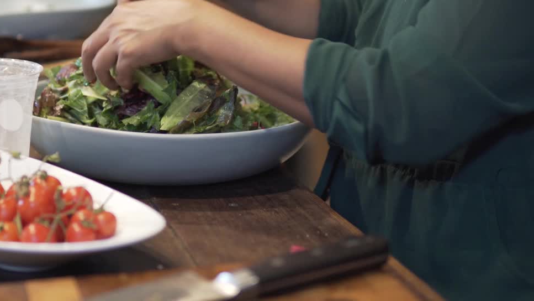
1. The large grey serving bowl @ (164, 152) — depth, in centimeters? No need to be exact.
~128 centimeters
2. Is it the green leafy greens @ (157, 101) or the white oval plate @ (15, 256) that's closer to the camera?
the white oval plate
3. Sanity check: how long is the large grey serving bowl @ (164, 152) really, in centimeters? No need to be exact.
~29 centimeters
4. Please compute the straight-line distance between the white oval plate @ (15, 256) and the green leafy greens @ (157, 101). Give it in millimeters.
~348 millimeters
